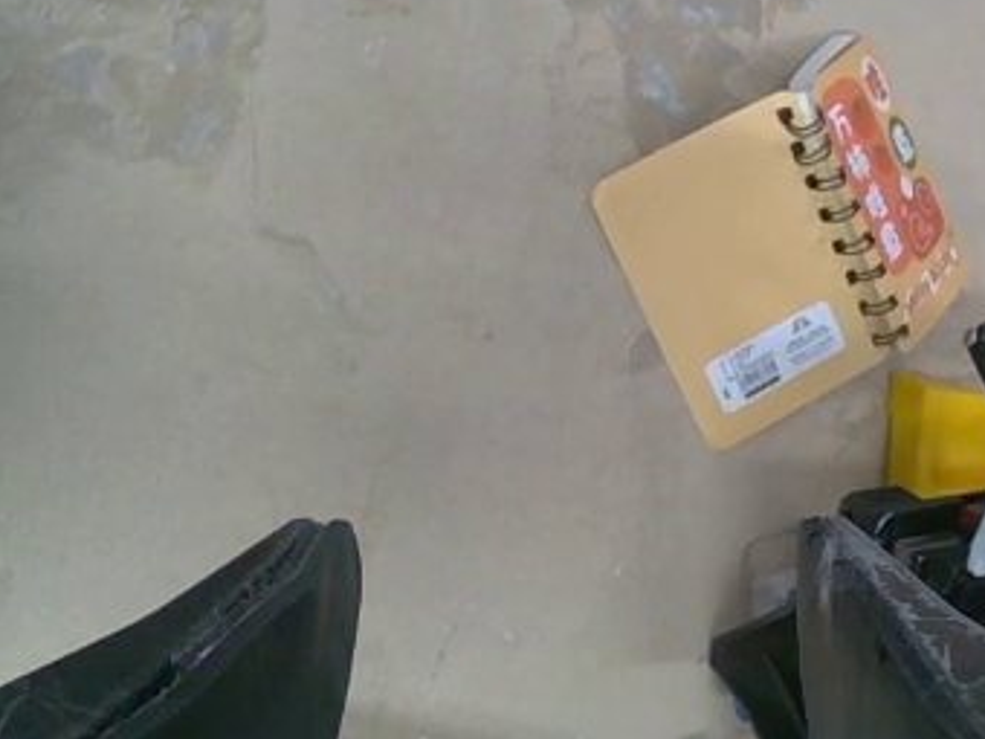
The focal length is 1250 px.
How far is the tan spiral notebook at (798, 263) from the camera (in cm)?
44.9
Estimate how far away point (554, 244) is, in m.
0.41
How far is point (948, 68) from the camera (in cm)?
51.6
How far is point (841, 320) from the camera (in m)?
0.44
